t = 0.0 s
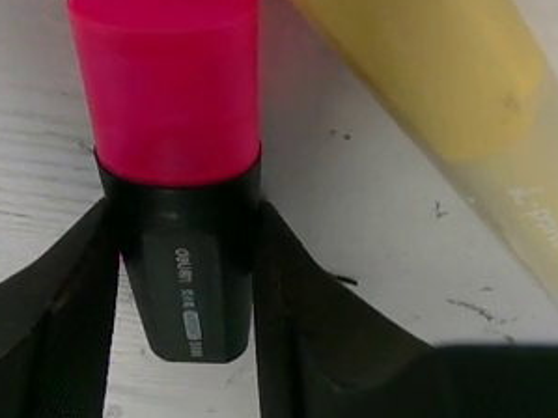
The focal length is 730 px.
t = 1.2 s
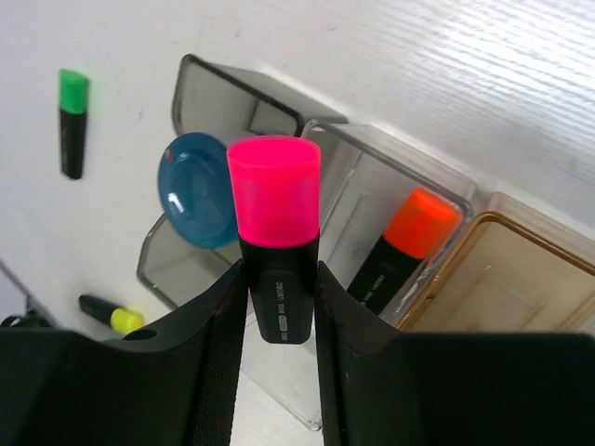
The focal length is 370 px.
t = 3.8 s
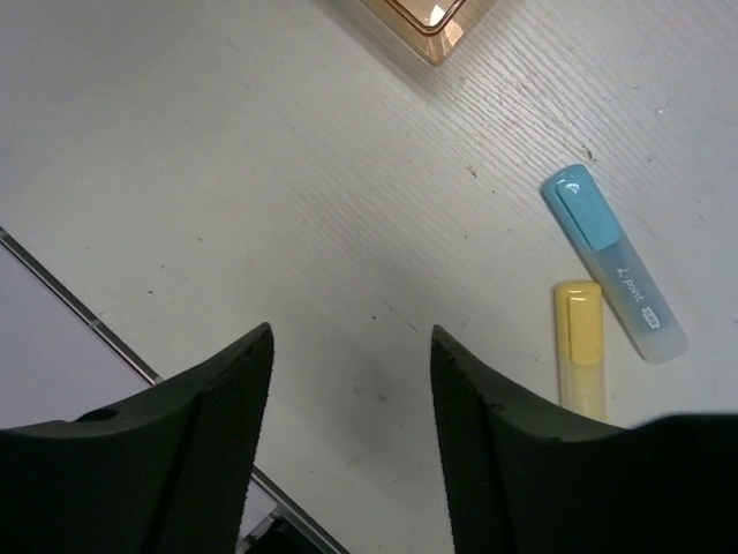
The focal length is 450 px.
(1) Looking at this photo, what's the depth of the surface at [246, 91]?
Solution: about 27.0 centimetres
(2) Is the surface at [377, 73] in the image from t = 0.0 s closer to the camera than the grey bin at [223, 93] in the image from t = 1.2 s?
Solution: yes
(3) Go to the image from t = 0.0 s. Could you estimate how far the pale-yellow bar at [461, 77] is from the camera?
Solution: about 10.1 centimetres
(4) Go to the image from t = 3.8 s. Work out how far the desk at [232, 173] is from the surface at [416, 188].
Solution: about 11.6 centimetres
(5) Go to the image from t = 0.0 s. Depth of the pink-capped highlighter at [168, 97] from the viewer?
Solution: about 10.2 centimetres
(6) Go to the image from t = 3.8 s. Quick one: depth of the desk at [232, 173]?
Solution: about 28.3 centimetres
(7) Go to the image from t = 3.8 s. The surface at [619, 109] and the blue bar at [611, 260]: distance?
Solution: about 7.9 centimetres
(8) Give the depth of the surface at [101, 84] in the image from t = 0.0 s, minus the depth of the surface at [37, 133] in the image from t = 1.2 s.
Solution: -29.3 centimetres
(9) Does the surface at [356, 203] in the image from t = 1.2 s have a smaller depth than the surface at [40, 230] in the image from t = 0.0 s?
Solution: no
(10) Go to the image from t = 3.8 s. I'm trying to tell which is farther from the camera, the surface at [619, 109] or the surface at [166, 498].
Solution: the surface at [619, 109]
